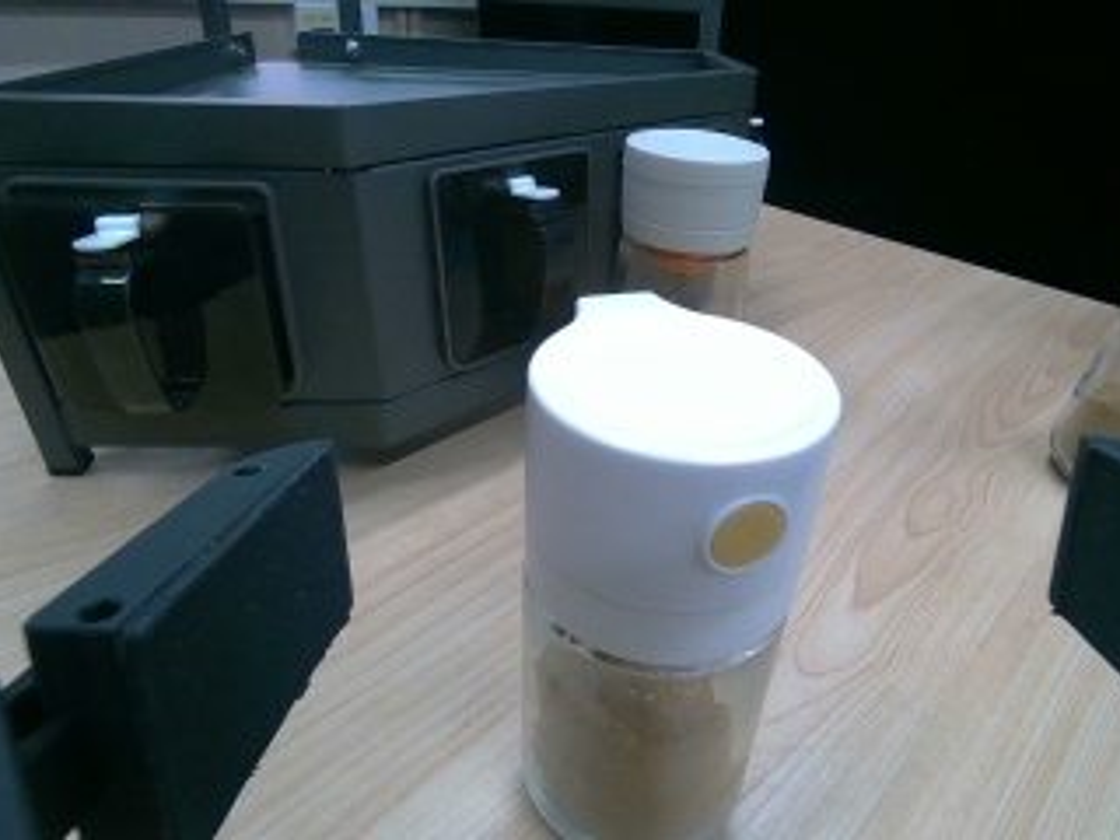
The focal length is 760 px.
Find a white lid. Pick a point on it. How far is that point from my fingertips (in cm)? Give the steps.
Where the fingertips would meet: at (682, 472), depth ≈ 11.4 cm
White lid: at (684, 407), depth ≈ 14.4 cm
Forward = object depth − fingertip depth = 14.4 − 11.4 = 3.0 cm
Right of the fingertips ≈ 0.3 cm
Down from the fingertips ≈ -1.0 cm
Straight-line distance = √(forward² + right² + down²) = √(3.0² + 0.3² + (-1.0)²) = 3.2 cm
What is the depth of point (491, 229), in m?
0.309
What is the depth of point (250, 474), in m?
0.085
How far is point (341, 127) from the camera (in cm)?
25.5
